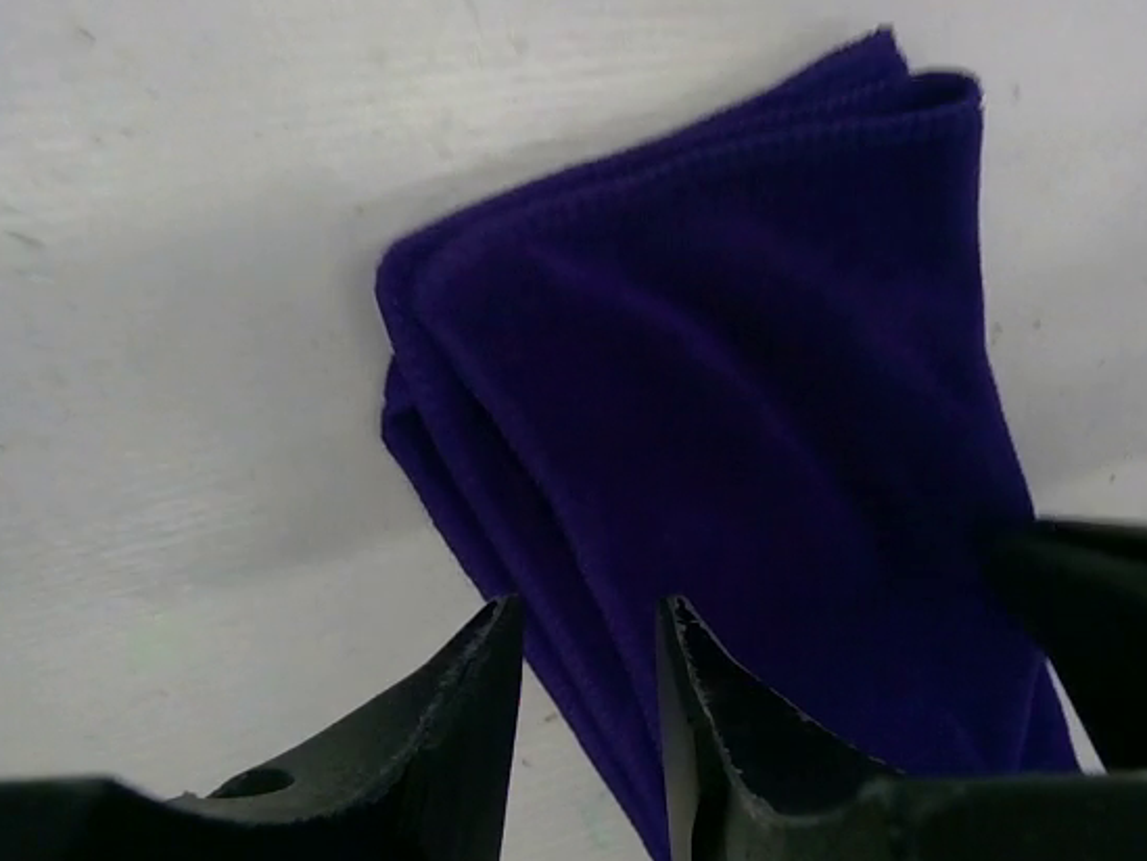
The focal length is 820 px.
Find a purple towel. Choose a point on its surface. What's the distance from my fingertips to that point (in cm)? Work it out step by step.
Where the fingertips would meet: at (591, 605), depth ≈ 14.8 cm
Purple towel: at (690, 370), depth ≈ 20.4 cm
Forward = object depth - fingertip depth = 20.4 - 14.8 = 5.6 cm
Right of the fingertips ≈ 2.2 cm
Down from the fingertips ≈ -4.9 cm
Straight-line distance = √(forward² + right² + down²) = √(5.6² + 2.2² + (-4.9)²) = 7.8 cm
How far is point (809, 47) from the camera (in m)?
0.20
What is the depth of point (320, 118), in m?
0.17
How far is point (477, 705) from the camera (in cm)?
9.7
